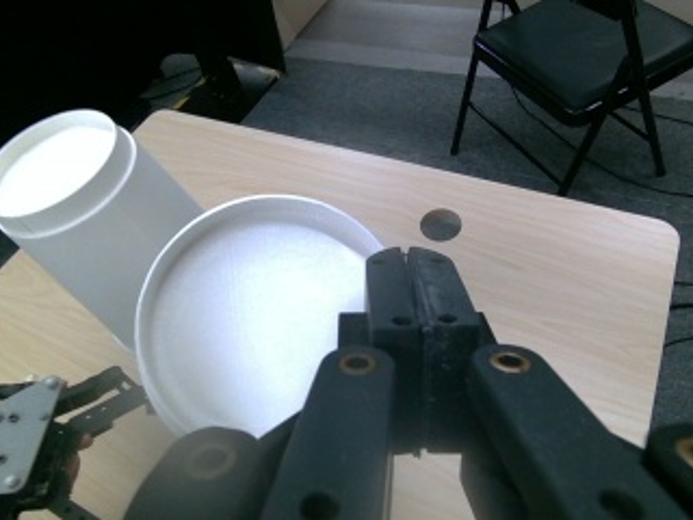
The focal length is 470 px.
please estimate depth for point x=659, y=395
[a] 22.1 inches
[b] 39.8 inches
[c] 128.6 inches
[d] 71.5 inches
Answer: b
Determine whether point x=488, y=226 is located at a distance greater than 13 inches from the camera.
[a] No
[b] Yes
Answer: b
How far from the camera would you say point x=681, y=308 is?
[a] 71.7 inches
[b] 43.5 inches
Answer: b
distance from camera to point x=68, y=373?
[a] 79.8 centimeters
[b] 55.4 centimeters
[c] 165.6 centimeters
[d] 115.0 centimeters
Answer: b
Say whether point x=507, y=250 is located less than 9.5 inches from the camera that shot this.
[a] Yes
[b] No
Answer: b
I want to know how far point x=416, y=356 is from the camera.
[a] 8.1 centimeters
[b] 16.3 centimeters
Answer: a
